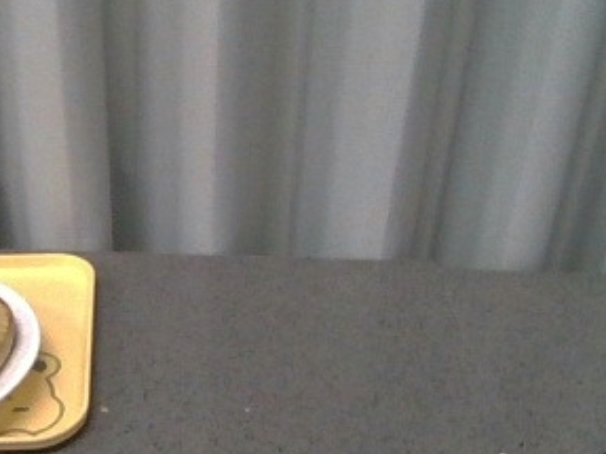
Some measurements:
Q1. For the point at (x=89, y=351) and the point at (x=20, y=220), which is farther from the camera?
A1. The point at (x=20, y=220).

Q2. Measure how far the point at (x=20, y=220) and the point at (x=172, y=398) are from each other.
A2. Approx. 26.8 centimetres.

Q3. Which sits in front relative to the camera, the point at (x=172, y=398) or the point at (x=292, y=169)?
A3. The point at (x=172, y=398).

